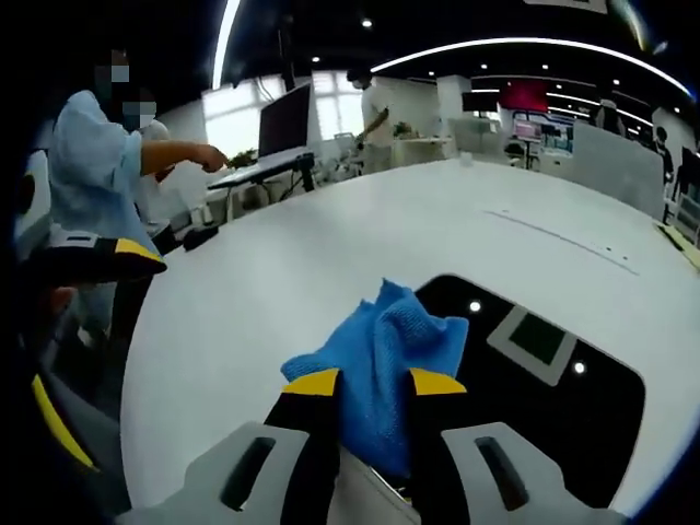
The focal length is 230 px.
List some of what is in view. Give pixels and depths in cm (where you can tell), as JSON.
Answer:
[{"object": "monitor", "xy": [284, 120], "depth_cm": 64.5}, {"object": "light blue shirt", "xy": [93, 164]}, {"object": "mirror", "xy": [547, 405]}, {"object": "cleaning cloth", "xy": [383, 357], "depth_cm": 11.2}]

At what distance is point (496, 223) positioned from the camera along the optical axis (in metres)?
0.304

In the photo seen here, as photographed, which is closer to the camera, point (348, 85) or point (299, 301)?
point (299, 301)

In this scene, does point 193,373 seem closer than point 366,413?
No

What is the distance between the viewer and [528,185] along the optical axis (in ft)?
1.627

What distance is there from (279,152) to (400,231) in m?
0.629

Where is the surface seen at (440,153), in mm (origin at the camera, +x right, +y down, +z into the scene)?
(1362, -2015, 3548)

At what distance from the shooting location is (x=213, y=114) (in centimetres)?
292.4

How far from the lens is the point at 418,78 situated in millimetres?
4698

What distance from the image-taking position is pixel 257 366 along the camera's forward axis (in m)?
0.155

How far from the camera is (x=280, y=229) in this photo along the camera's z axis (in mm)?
403

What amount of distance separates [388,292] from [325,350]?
5.6 cm

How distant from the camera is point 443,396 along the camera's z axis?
0.078 metres

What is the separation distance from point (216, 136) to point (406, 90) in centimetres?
483.4

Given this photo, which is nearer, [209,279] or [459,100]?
[209,279]

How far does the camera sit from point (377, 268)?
0.248m

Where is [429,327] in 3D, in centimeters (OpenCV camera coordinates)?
(3.8, 3.4, 12.5)

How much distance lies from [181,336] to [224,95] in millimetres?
4979
